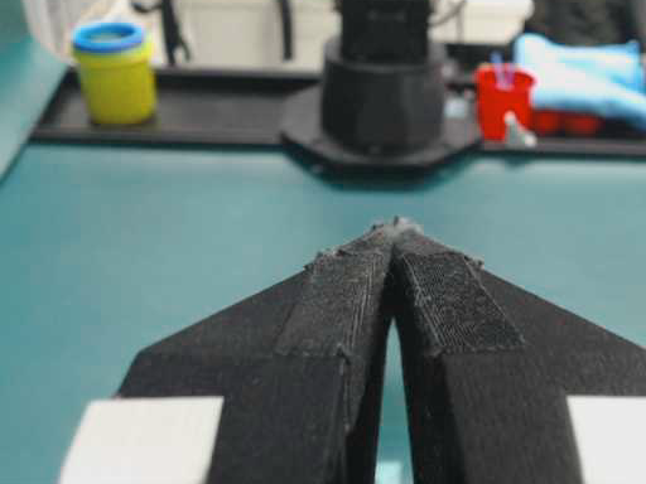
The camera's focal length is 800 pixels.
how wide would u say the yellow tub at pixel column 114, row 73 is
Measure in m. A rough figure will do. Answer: Just about 0.08 m.
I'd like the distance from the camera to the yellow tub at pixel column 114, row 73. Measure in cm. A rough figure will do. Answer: The camera is 88 cm from the yellow tub at pixel column 114, row 73.
